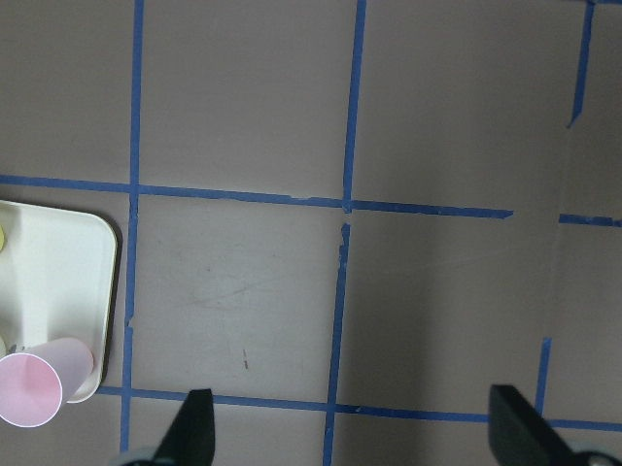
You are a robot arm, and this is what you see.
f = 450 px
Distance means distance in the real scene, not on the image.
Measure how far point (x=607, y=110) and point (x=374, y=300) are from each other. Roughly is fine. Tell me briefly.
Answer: About 33 cm, straight-line.
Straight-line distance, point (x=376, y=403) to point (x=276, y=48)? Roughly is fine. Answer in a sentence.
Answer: It's about 42 cm.
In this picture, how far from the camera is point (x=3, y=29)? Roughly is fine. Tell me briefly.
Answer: Maybe 50 cm.
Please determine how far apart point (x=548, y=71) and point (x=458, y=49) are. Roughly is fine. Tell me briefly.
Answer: 10 cm
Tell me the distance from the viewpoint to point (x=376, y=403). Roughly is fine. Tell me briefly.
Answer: Roughly 53 cm from the viewpoint.
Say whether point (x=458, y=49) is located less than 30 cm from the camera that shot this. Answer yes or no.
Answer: no
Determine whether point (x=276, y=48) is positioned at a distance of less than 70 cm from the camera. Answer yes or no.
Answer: yes
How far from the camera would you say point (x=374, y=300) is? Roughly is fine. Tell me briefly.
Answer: 52 cm or so.
